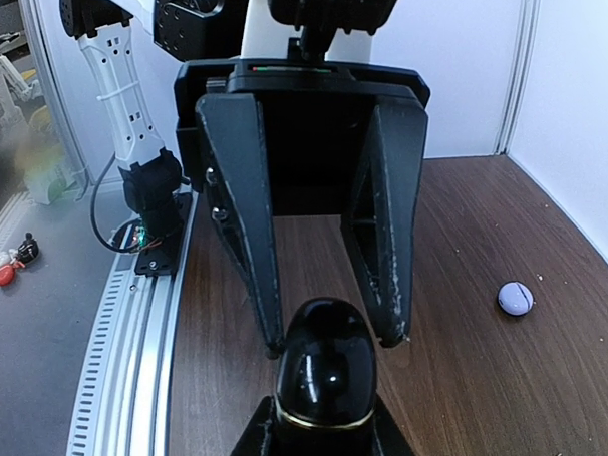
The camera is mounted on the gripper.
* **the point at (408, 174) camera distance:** 100 millimeters.
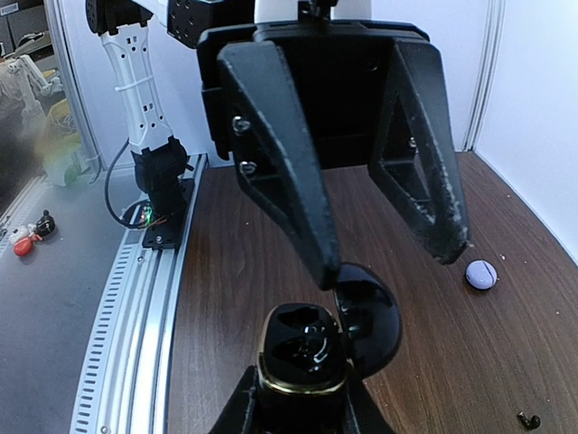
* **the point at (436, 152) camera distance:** 80 millimeters.
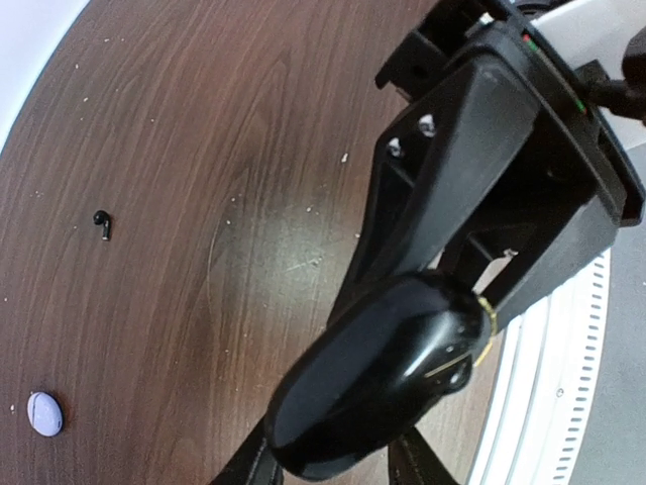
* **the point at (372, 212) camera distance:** 107 millimeters.
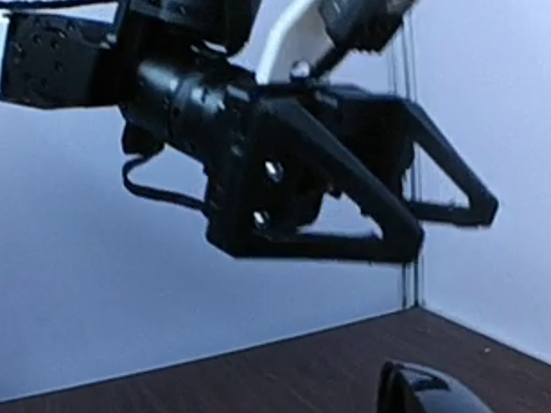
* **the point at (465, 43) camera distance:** 810 millimeters.
